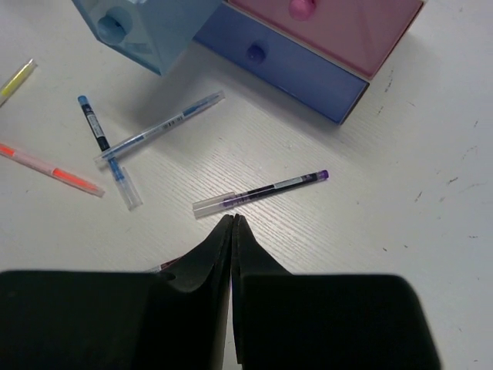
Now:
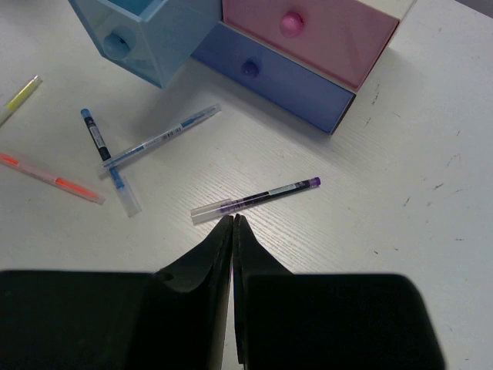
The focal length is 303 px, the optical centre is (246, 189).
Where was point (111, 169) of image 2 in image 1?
[110, 160]
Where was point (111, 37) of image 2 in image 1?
[105, 20]
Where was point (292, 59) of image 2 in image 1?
[301, 44]
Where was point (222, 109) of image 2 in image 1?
[226, 97]
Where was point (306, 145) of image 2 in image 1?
[314, 135]
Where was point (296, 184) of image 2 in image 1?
[303, 177]
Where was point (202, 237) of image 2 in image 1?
[204, 234]
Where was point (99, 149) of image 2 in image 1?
[98, 138]
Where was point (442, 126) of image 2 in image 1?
[459, 116]
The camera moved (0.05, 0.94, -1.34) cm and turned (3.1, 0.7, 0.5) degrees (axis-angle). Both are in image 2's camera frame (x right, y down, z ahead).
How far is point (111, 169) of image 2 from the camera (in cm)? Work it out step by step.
In image 1: (110, 160)
Lens distortion: small
Corrected for the turn = (110, 160) rotated by (-3.1, -0.7, -0.5) degrees = (106, 178)
Shift in y = 178 - 169 = 9 px, too small to triangulate
Depth by eye ≈ 32.0 cm
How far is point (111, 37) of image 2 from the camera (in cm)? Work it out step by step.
In image 1: (105, 20)
Lens distortion: small
Corrected for the turn = (105, 20) rotated by (-3.1, -0.7, -0.5) degrees = (103, 41)
Shift in x = 103 - 111 = -8 px, too small to triangulate
Depth by eye ≈ 23.6 cm
